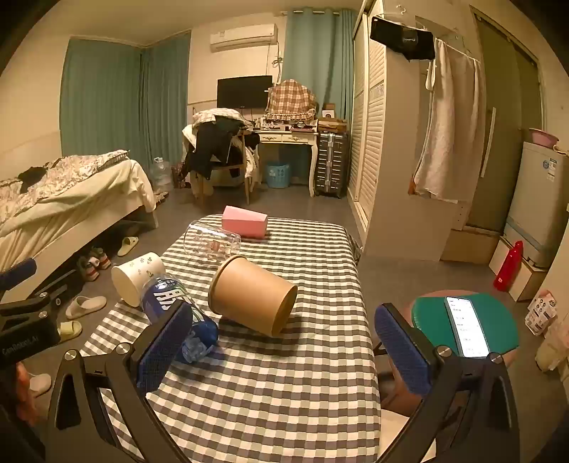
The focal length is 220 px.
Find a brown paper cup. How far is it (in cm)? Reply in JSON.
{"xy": [245, 293], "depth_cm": 24.0}
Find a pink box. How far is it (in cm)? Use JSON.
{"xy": [249, 224], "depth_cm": 47.1}
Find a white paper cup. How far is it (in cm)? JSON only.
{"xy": [129, 277], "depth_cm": 25.4}
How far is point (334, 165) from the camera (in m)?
2.194
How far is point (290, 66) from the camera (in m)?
2.064
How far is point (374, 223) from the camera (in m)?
1.261
